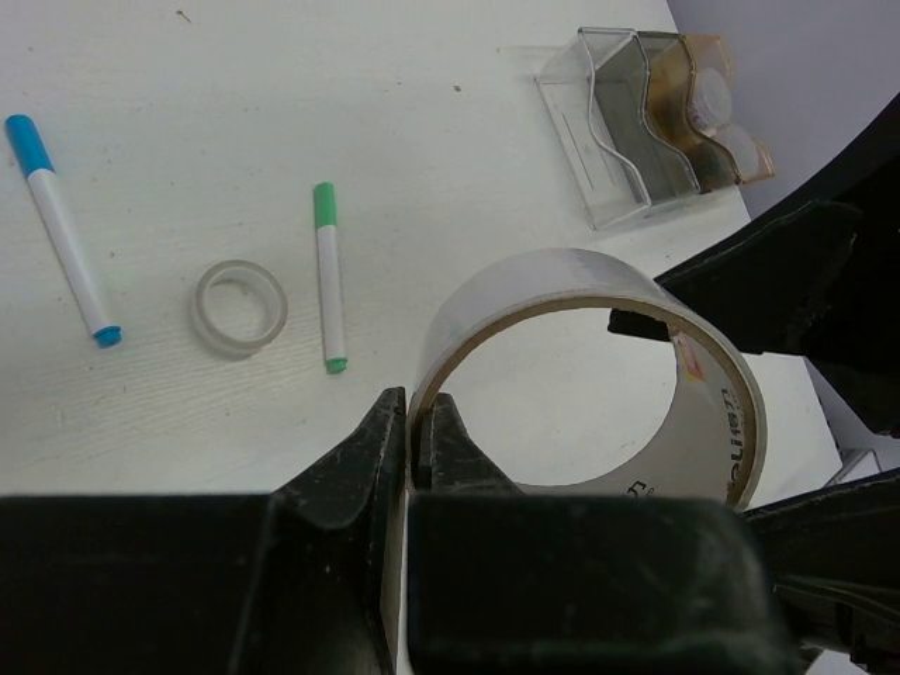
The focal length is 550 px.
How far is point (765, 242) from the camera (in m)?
0.167
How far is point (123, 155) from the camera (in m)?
0.303
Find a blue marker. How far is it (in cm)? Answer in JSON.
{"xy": [23, 134], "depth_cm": 27.2}
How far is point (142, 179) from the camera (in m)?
0.306
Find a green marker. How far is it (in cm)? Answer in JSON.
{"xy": [324, 193], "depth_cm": 35.6}
